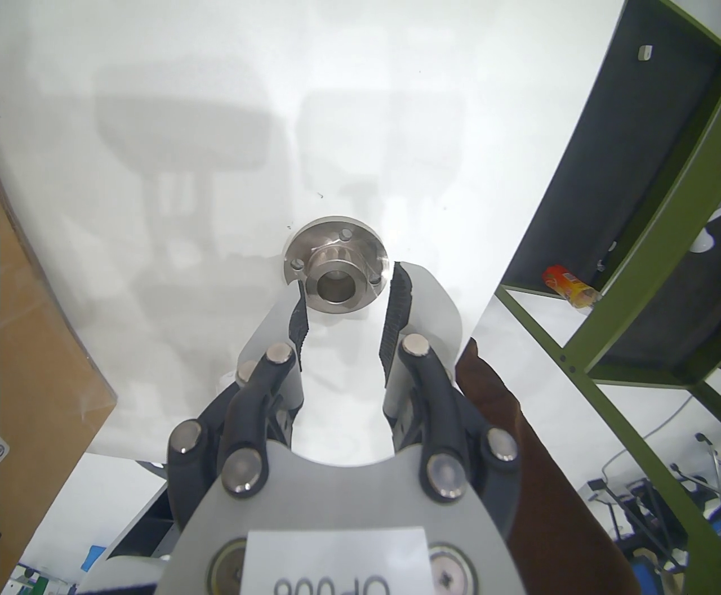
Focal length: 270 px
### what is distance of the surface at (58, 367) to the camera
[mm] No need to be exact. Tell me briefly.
Depth: 161 millimeters.

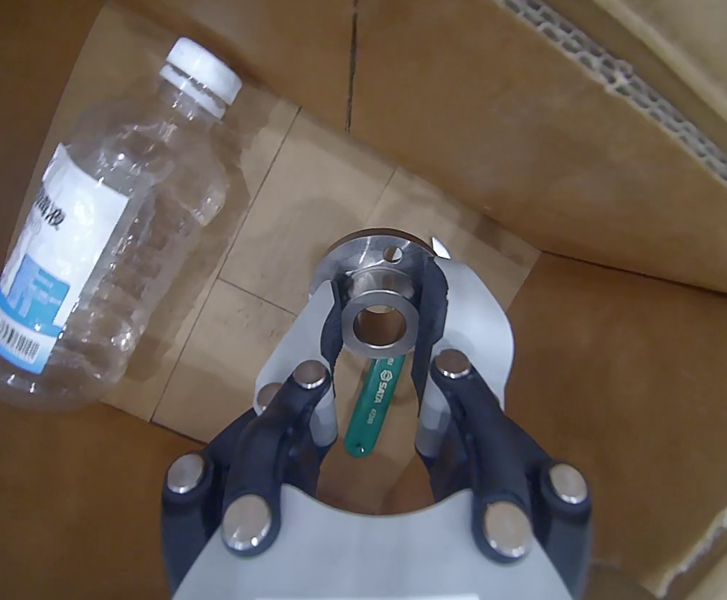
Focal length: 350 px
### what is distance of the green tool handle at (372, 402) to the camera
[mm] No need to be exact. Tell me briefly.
Depth: 223 millimeters.

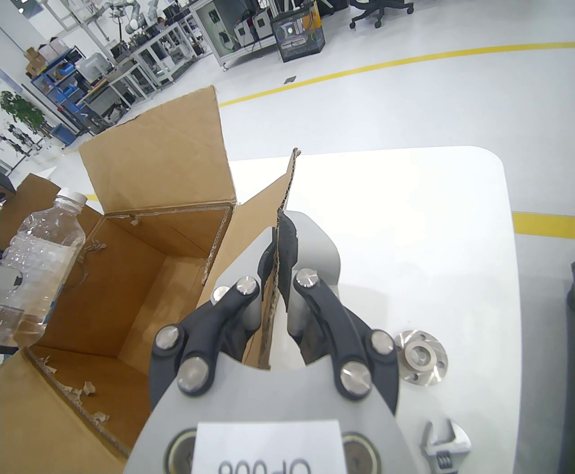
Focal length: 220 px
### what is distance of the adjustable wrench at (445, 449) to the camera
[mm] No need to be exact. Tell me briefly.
Depth: 182 millimeters.

